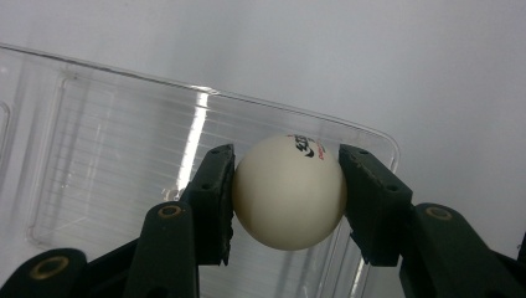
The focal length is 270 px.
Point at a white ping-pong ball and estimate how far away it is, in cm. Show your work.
Pixel: (288, 191)
Endpoints: (232, 192), (346, 192)
Size in pixels = 346 − 232 = 114 px
Actual size ≈ 3.3 cm
Depth = focal length × actual size / size in pixels = 270 × 3.3 / 114 = 7.8 cm
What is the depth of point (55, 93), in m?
0.233
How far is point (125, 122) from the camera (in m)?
0.226
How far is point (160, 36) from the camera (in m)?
0.221
